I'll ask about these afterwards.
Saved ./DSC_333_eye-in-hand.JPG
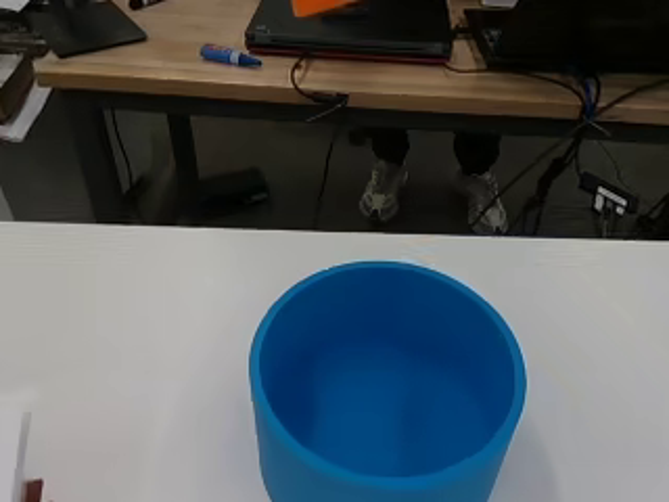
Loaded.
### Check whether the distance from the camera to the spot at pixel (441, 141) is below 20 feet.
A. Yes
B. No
A.

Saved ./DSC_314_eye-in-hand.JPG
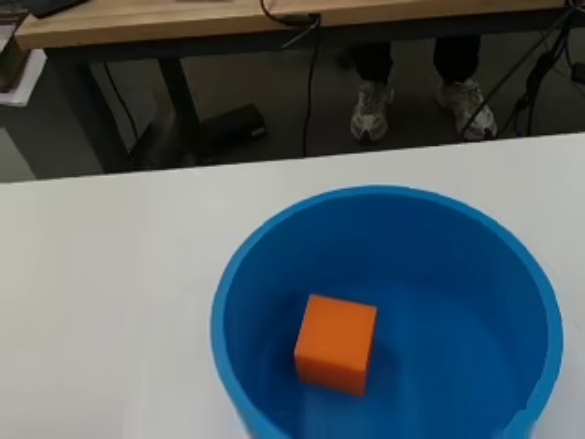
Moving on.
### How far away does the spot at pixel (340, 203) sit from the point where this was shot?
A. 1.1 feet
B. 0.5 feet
A.

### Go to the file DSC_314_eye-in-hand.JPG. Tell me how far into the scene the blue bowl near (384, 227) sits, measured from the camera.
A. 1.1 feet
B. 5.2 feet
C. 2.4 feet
A.

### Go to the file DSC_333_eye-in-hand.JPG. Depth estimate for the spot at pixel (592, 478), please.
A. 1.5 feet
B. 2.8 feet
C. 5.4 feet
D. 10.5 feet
A.

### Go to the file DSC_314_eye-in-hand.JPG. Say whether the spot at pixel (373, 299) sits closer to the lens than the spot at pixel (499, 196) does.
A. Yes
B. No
A.

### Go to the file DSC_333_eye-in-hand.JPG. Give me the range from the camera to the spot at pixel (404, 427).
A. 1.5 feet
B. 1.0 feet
A.

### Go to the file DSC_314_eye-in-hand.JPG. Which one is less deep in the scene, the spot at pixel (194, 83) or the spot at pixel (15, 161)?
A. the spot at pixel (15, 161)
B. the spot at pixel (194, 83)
A.

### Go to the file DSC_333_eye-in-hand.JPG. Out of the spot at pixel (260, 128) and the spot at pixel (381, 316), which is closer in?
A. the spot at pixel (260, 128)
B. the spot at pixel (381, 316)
B.

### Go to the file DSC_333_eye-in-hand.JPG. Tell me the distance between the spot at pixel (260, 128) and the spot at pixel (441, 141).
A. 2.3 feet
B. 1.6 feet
A.

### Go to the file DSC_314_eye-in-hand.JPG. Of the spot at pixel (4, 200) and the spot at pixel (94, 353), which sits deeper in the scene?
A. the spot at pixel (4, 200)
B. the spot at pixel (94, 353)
A.

